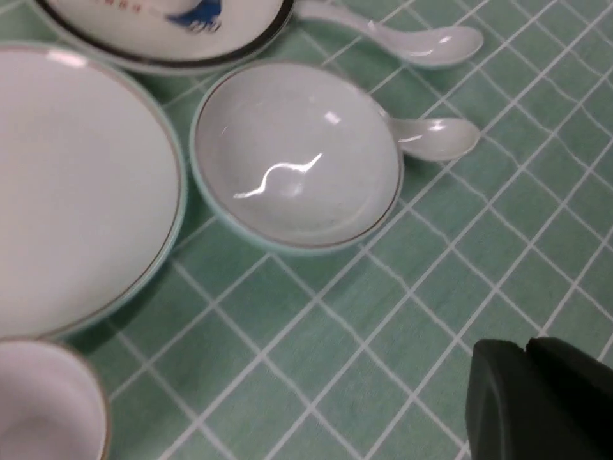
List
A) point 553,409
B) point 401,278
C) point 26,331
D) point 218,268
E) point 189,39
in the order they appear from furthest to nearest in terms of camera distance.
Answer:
point 189,39 → point 401,278 → point 218,268 → point 26,331 → point 553,409

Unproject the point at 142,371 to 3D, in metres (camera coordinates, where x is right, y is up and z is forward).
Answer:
(-0.087, -0.075, 0.304)

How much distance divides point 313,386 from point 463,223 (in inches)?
6.35

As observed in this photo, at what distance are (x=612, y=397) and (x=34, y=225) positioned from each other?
11.79 inches

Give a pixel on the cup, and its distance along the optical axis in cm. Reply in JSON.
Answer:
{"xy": [0, 408], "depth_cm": 26.4}

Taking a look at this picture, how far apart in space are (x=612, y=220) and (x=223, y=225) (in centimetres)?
29.5

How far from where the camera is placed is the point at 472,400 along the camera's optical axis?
117 millimetres

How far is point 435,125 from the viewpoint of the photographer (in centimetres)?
41.4

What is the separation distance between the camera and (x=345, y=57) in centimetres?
44.3

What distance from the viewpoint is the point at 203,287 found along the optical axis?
333 millimetres

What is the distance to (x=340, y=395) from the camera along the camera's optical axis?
1.070ft

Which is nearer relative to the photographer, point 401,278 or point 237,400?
point 237,400

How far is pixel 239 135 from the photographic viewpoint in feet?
1.21

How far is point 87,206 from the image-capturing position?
326 millimetres

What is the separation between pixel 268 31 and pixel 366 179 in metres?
0.13

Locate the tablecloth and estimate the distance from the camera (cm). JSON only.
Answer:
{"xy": [332, 331], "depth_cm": 34.1}

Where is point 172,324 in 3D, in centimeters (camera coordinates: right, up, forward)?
(-7.4, -5.2, 31.9)

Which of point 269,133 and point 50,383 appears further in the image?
point 269,133

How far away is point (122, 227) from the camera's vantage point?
32.2 cm
